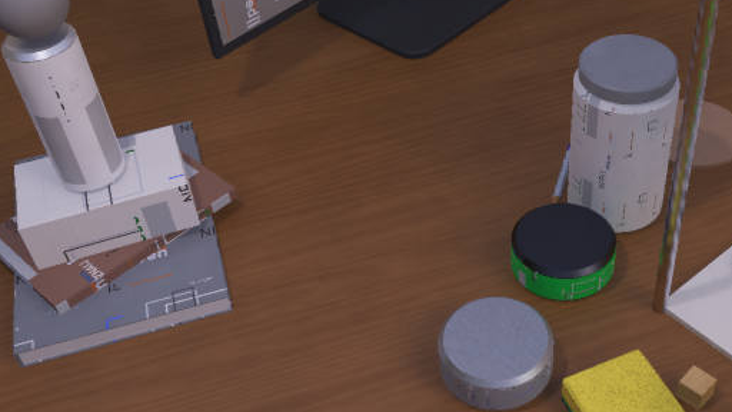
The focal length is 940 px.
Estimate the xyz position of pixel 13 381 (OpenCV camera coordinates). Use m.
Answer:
(-0.269, 0.135, 0.752)

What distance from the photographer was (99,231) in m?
0.789

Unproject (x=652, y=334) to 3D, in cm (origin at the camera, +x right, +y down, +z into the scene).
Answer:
(22.1, 9.9, 71.0)

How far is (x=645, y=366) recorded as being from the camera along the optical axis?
2.162 feet

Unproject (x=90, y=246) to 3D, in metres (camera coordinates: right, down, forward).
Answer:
(-0.224, 0.034, 0.796)

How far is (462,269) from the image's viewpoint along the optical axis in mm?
782

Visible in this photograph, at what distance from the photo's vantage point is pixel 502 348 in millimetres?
675

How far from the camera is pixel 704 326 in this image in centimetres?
70.3

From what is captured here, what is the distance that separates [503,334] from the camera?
684mm

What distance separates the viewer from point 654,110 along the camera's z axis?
2.288 feet

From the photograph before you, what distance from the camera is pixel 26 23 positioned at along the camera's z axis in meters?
0.678

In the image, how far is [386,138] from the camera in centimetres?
91.7
